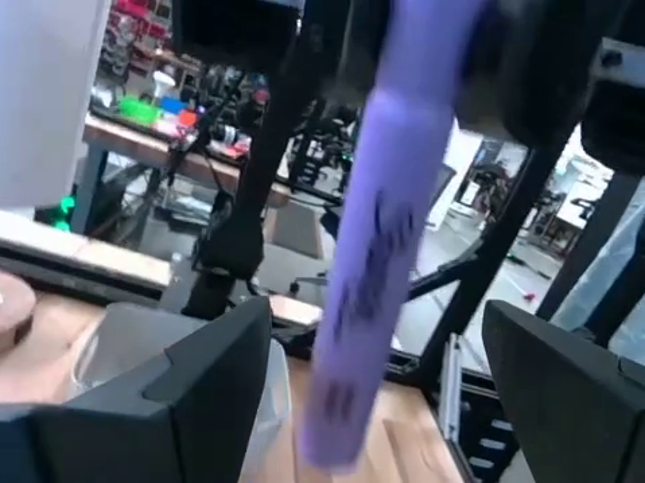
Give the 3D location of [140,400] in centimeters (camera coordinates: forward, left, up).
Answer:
(5.9, 2.4, -2.1)

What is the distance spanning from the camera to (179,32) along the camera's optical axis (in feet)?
0.509

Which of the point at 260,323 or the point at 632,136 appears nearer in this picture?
the point at 260,323

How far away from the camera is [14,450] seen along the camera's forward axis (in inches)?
1.42

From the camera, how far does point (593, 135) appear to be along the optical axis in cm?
14.3

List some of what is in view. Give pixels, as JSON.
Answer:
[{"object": "purple marker", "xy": [377, 256]}]

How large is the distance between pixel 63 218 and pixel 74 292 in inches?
45.82

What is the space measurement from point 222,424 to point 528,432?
5.9 cm

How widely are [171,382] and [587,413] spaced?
65mm

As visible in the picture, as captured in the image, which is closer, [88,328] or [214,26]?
[214,26]

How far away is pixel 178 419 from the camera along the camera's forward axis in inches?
2.29

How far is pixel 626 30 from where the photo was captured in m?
0.126

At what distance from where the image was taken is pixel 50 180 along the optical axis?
410mm

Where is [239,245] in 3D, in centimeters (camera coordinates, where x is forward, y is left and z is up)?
(57.8, 10.8, -0.5)

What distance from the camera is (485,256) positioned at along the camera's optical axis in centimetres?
66.0

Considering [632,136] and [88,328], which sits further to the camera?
[88,328]

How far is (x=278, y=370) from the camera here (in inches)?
20.14

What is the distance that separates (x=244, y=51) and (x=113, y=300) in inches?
21.25
